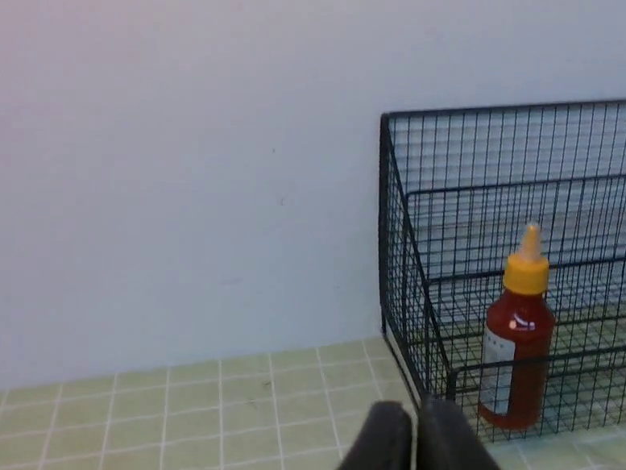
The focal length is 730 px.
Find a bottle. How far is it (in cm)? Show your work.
Position in the image: (521, 321)
Endpoints: (486, 320), (553, 331)
Size in the image = √((553 - 486)² + (331 - 320)²) = 68 px
Real size ≈ 4.9 cm
Depth = focal length × real size / size in the image = 730 × 4.9 / 68 = 52.6 cm
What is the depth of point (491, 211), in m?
0.711
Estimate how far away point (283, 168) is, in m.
0.637
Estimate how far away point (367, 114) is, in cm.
63.2
